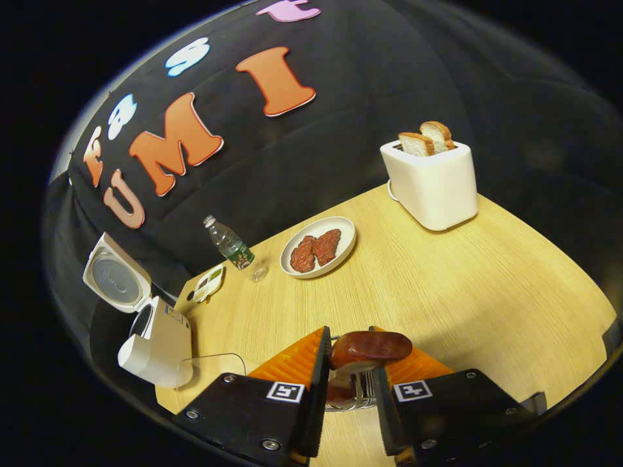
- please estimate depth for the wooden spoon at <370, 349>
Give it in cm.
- Approximately 8.3 cm.
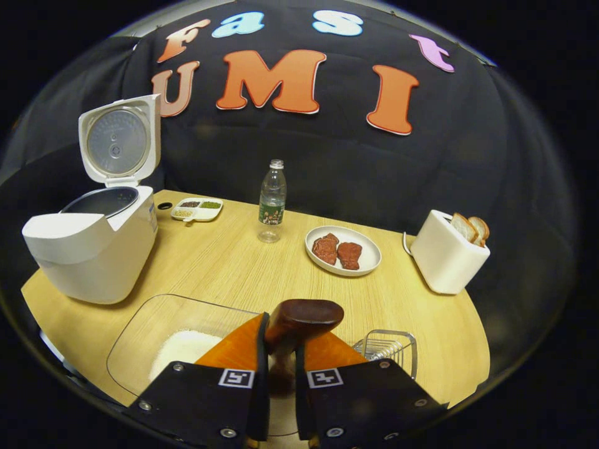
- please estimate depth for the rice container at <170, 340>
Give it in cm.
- Approximately 19.5 cm.
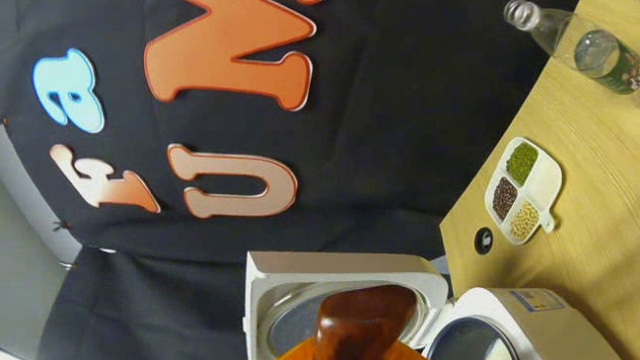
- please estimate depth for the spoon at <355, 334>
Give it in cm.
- Approximately 8.3 cm.
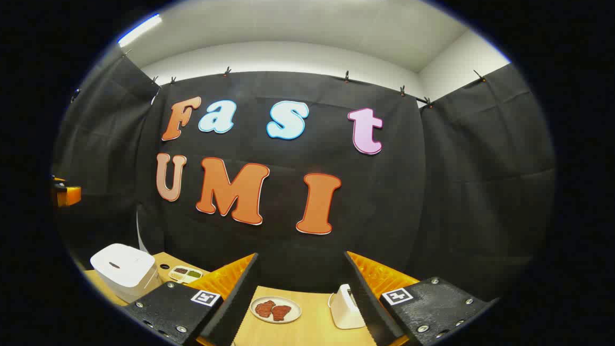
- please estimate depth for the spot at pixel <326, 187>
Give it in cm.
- Approximately 74.8 cm.
